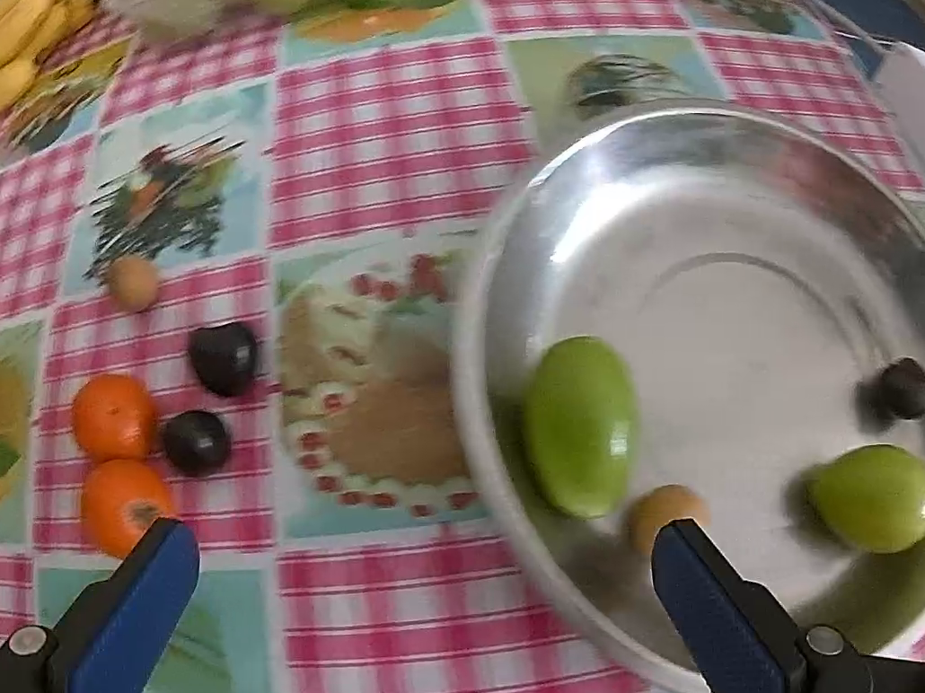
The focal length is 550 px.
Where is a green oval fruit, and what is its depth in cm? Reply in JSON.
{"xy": [581, 408], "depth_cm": 15.7}
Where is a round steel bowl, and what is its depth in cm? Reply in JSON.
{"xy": [745, 267], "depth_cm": 20.0}
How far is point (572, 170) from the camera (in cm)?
19.2
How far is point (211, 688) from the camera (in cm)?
16.3
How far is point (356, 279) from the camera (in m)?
0.215
